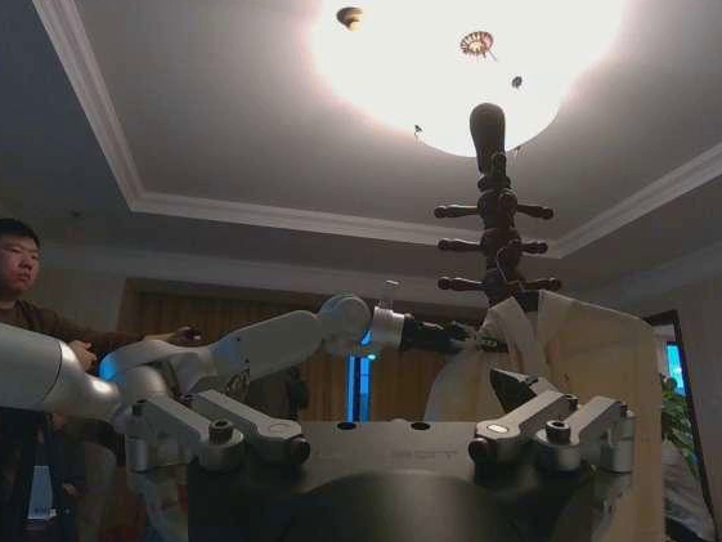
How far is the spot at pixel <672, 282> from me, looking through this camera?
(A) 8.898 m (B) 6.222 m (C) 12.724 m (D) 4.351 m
(D)
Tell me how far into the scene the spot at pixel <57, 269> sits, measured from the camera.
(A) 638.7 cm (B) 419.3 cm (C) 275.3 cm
(B)
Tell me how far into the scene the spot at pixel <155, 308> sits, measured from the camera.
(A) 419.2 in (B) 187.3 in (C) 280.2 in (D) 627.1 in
(B)
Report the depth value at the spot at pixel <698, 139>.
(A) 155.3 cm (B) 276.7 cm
(B)
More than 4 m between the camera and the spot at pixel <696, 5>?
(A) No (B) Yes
(A)
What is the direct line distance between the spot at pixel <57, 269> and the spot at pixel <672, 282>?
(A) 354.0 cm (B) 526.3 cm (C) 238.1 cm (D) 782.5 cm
(B)
